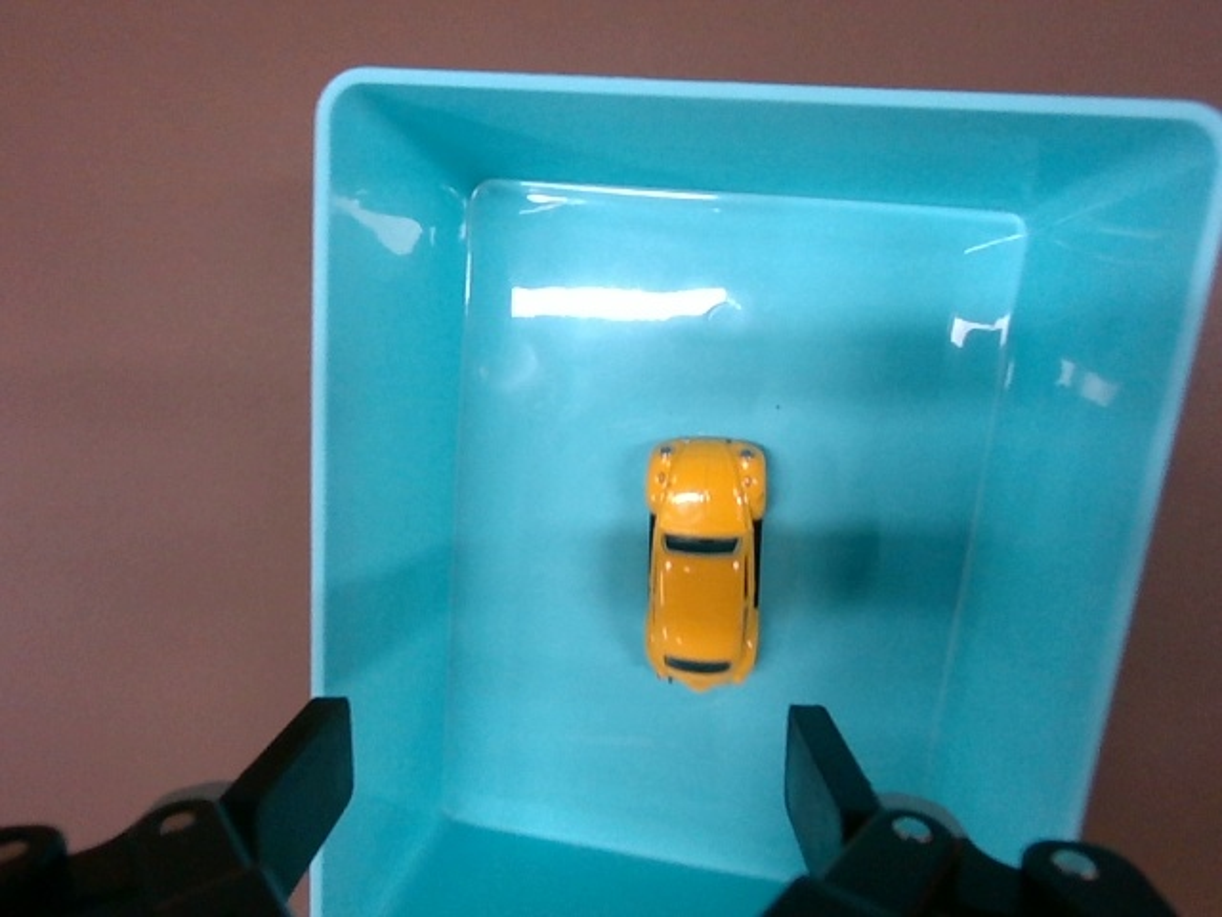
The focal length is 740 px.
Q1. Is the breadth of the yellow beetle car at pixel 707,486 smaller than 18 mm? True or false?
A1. False

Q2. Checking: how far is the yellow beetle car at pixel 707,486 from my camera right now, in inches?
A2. 11.3 in

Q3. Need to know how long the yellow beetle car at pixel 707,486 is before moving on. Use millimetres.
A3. 103 mm

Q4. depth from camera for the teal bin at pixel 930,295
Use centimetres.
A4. 28.6 cm

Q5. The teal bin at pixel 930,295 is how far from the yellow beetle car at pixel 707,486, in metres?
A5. 0.114 m

